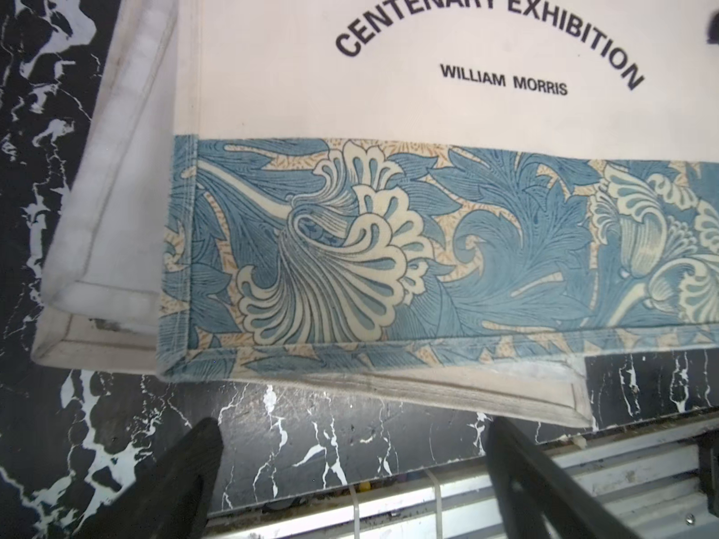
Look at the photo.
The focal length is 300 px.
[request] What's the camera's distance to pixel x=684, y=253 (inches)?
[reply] 6.6 in
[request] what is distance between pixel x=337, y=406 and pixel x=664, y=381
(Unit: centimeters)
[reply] 31.6 cm
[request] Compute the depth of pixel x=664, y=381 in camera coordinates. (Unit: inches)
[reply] 11.5 in
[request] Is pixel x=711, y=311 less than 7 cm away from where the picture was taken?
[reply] No
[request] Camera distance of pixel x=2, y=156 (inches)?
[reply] 6.7 in
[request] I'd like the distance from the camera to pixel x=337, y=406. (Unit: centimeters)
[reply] 21.1 cm
